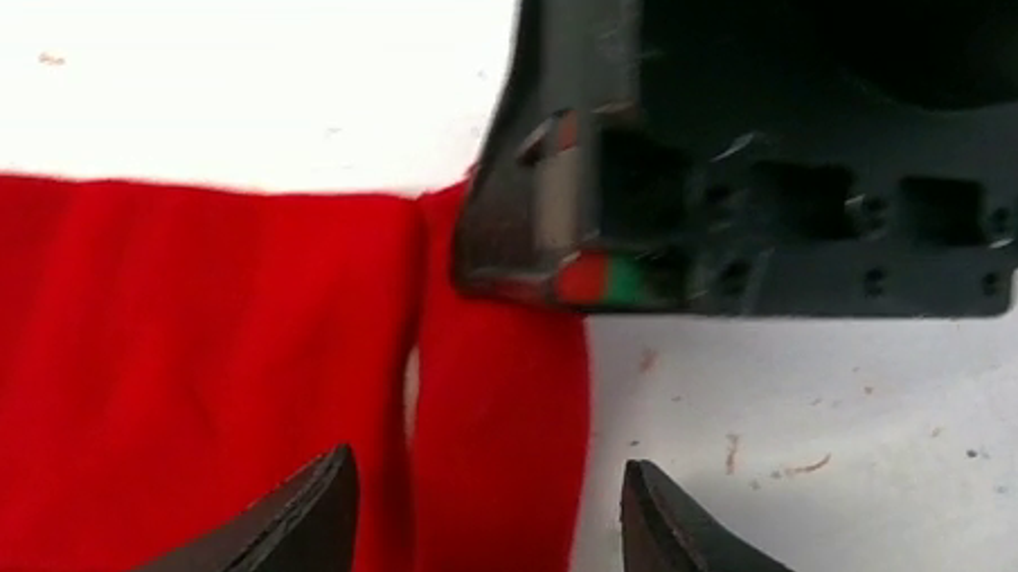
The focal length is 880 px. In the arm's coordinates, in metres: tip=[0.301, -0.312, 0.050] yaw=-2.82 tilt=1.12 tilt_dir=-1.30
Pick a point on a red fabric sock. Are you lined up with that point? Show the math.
Red fabric sock: at (64, 377)
Going straight down, the gripper lands at: (480, 491)
Gap right in the image ≈ -0.084 m
Gap up in the image ≈ 0.021 m
Image right, in the arm's axes = (cos(yaw), sin(yaw)) = (cos(-2.82), sin(-2.82)) = (-0.949, -0.316)
Image up, in the arm's axes = (-sin(yaw), cos(yaw)) = (0.316, -0.949)
Move = gap right · image right + gap up · image up = -0.084 · (-0.949, -0.316) + 0.021 · (0.316, -0.949) = (0.086, 0.007) m
Target = tip + move = (0.301, -0.312) + (0.086, 0.007) = (0.387, -0.305) m
Length of the move = √(0.086² + 0.007²) = 0.086 m
Lined up (within 0.02 m)? 0.086 ≥ 0.02, so no
